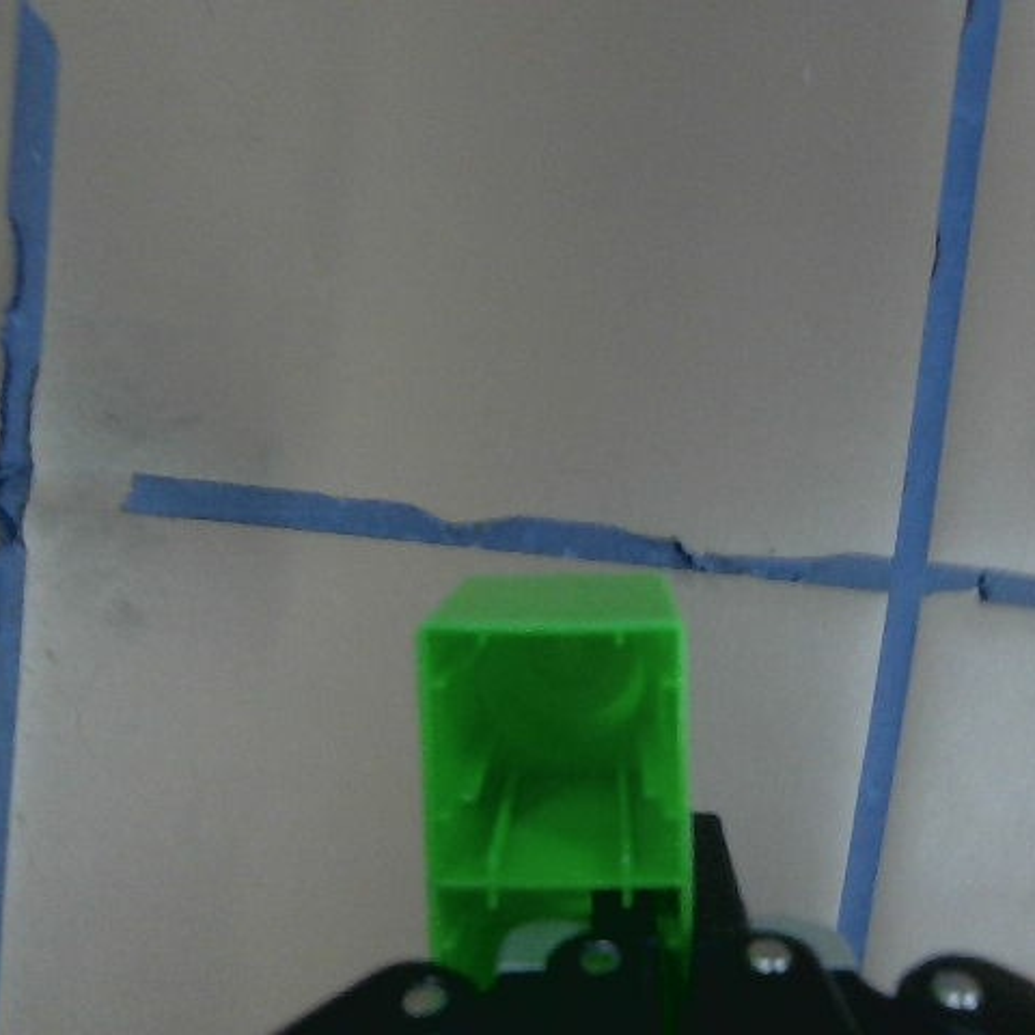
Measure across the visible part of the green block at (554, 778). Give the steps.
Actual size ~ 3.5 cm
Opposite edges: (426, 783), (687, 773)
Size in the image = sqrt((687 - 426)**2 + (783 - 773)**2) = 261 px
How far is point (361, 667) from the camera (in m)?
0.268
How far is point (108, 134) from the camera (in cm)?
24.5
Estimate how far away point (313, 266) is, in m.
0.255
